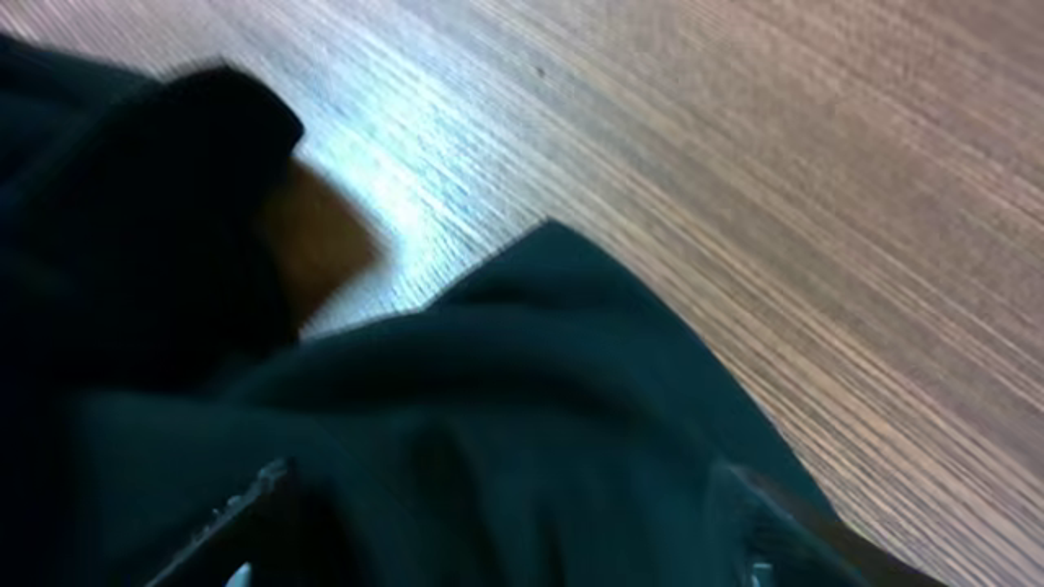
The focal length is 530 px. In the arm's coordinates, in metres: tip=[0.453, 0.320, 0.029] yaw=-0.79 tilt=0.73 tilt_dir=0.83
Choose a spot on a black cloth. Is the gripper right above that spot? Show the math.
Black cloth: pixel (509, 426)
Spot straight below the gripper: (523, 477)
Gap right in the image: about -0.004 m
Gap up in the image: about 0.012 m
Image right, in the arm's axes = (cos(yaw), sin(yaw)) = (cos(-0.79), sin(-0.79)) = (0.704, -0.710)
Image up, in the arm's axes = (-sin(yaw), cos(yaw)) = (0.710, 0.704)
Move = gap right * image right + gap up * image up = -0.004 * (0.704, -0.710) + 0.012 * (0.710, 0.704) = (0.006, 0.011) m
New position = tip + move = (0.453, 0.320) + (0.006, 0.011) = (0.459, 0.331) m
Distance to move = sqrt(0.006^2 + 0.011^2) = 0.013 m
Lined up (within 0.02 m)? 0.013 < 0.02, so yes
